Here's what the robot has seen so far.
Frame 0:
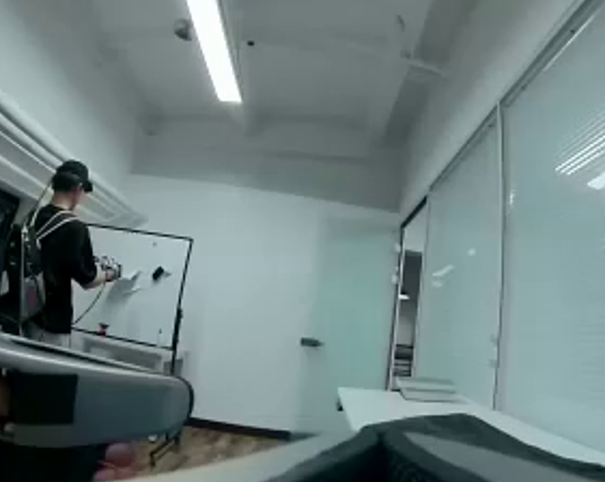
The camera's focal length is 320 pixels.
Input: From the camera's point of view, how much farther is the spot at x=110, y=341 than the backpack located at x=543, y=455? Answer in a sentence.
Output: Compared with the backpack located at x=543, y=455, the spot at x=110, y=341 is farther from the lens by 2.22 m.
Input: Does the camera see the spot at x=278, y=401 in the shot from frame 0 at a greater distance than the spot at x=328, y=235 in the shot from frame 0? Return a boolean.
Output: false
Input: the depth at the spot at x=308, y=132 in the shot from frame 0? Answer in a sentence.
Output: The estimated depth of the spot at x=308, y=132 in the shot from frame 0 from the camera is 3.97 m.
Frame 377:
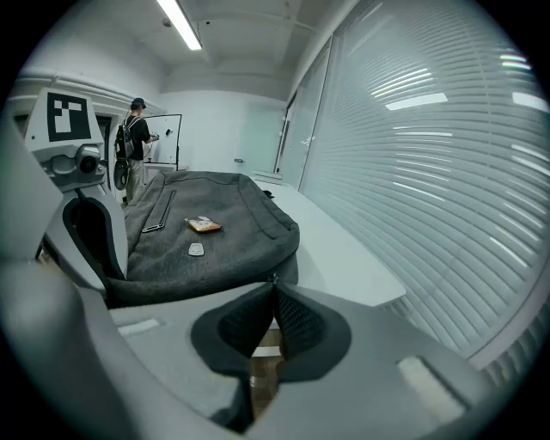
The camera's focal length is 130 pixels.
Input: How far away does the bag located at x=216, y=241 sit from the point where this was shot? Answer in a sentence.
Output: The distance from the camera to the bag located at x=216, y=241 is 0.18 m.
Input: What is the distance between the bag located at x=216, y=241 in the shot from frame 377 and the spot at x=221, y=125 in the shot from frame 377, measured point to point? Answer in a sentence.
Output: Taking depth into account, the bag located at x=216, y=241 in the shot from frame 377 and the spot at x=221, y=125 in the shot from frame 377 are 3.27 m apart.
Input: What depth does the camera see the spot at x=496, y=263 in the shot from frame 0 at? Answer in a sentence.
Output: From the lens, the spot at x=496, y=263 in the shot from frame 0 is about 1.30 m away.
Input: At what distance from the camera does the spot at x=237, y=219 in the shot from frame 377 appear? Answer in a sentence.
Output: The scene depth at the spot at x=237, y=219 in the shot from frame 377 is 0.25 m.
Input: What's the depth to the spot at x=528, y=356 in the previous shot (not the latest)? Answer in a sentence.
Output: The depth of the spot at x=528, y=356 in the previous shot (not the latest) is 0.93 m.
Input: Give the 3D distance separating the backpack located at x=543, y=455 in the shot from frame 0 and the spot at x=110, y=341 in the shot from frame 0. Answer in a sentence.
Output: The 3D distance between the backpack located at x=543, y=455 in the shot from frame 0 and the spot at x=110, y=341 in the shot from frame 0 comes to 3.08 m.
